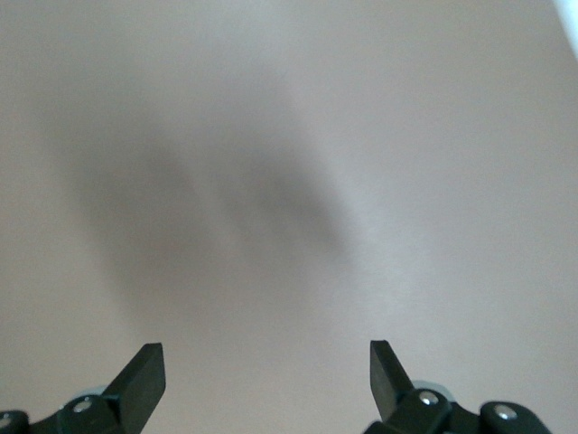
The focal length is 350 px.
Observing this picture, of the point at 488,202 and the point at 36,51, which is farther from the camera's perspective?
the point at 36,51

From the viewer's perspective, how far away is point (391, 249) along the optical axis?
0.38m

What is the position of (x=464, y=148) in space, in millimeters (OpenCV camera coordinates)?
(183, -74, 367)

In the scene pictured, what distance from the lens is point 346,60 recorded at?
380 millimetres

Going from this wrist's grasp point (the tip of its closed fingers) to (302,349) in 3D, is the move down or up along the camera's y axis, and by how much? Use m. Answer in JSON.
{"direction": "down", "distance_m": 0.087}

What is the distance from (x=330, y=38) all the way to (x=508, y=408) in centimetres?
38.0

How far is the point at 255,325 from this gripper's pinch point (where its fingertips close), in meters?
0.24

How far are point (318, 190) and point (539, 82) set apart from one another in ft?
0.83

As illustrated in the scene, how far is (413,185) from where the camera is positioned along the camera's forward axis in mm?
373

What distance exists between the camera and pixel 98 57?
1.354ft

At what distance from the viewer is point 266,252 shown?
1.294 ft

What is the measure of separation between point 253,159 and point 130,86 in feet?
0.57

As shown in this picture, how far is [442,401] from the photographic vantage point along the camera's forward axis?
0.335ft

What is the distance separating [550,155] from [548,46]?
0.368 ft

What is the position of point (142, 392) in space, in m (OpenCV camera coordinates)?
(-0.054, 0.064, 0.127)

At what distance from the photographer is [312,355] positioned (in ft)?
1.27

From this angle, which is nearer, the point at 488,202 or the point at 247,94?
the point at 488,202

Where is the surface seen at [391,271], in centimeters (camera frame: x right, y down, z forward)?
(10.8, 5.8, 37.7)

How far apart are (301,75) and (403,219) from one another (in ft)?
0.63

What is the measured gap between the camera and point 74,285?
422 millimetres

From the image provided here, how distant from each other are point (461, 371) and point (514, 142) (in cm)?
24.7

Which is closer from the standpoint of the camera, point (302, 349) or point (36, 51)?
point (302, 349)

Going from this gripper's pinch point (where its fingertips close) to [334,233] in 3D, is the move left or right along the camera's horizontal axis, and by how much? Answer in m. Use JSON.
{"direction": "right", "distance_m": 0.058}

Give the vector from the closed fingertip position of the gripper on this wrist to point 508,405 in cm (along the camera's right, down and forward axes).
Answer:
(7.1, -0.8, -6.8)

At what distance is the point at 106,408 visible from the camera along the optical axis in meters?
0.10
